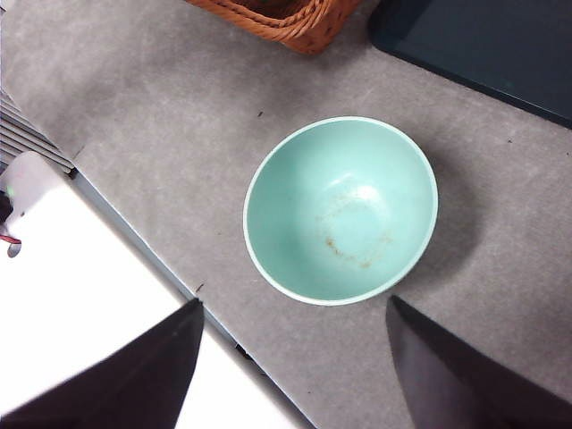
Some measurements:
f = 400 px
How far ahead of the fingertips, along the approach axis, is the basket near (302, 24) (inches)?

8.5 in

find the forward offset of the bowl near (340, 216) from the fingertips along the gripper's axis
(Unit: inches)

6.8 in

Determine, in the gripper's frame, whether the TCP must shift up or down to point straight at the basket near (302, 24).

up

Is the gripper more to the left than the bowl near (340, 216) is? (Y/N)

Y

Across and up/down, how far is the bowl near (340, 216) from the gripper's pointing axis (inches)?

right: 1.4 in; down: 1.5 in

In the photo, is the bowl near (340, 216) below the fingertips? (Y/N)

N

